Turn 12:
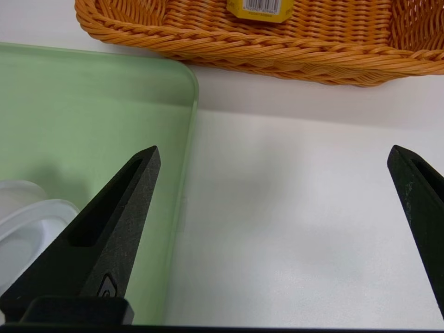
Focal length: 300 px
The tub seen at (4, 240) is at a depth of 0.20 m.
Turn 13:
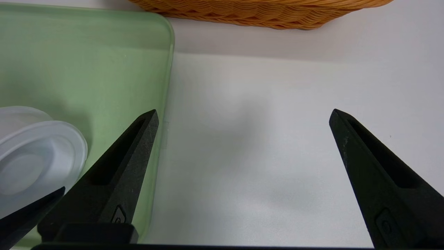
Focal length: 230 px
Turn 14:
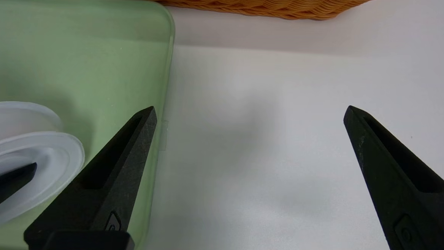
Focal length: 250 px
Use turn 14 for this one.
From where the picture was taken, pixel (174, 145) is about 0.25 m away.
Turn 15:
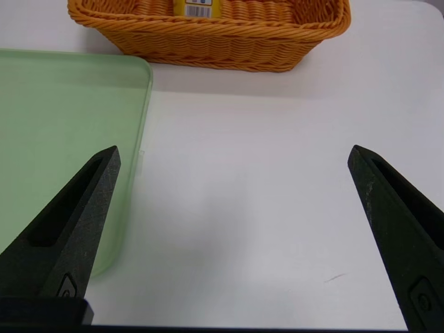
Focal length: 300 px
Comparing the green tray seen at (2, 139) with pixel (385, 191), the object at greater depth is the green tray seen at (2, 139).
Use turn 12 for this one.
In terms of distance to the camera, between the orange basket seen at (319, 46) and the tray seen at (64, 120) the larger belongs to the tray.
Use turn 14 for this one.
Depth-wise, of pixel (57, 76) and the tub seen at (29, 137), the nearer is the tub seen at (29, 137).
